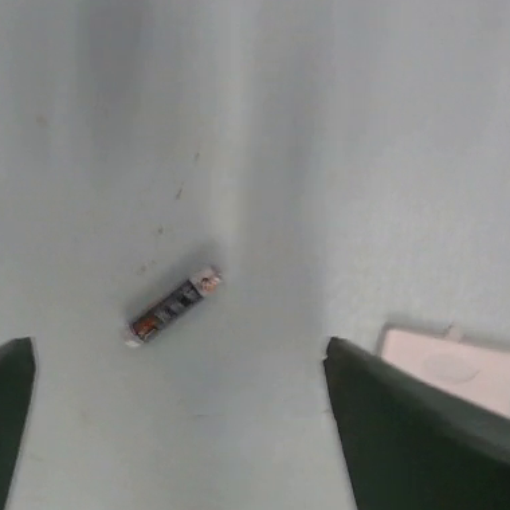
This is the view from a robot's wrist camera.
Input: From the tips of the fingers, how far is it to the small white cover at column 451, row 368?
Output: ~4.3 in
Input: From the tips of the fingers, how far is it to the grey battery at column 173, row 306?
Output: ~1.9 in
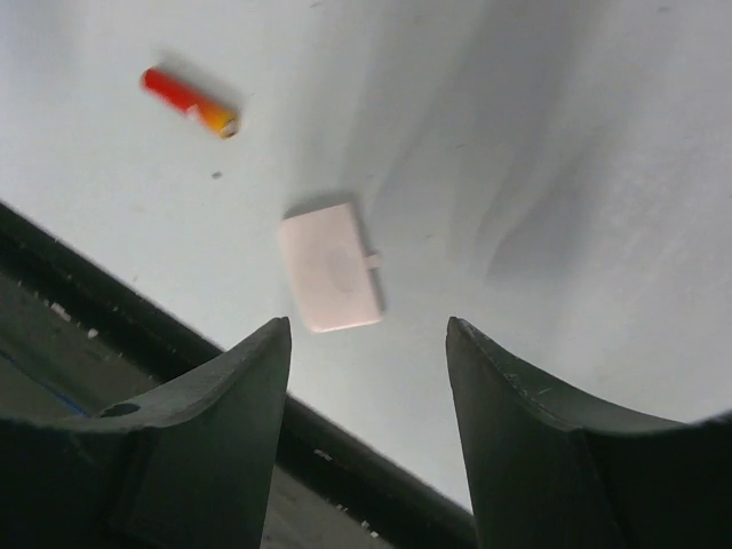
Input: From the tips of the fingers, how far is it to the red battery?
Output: ~4.5 in
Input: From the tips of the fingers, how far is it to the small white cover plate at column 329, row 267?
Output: ~1.7 in
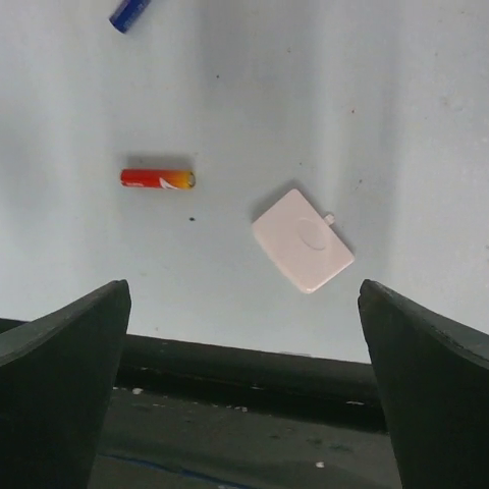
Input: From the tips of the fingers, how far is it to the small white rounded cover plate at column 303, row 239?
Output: ~2.9 in
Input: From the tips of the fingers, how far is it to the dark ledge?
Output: ~5.0 in
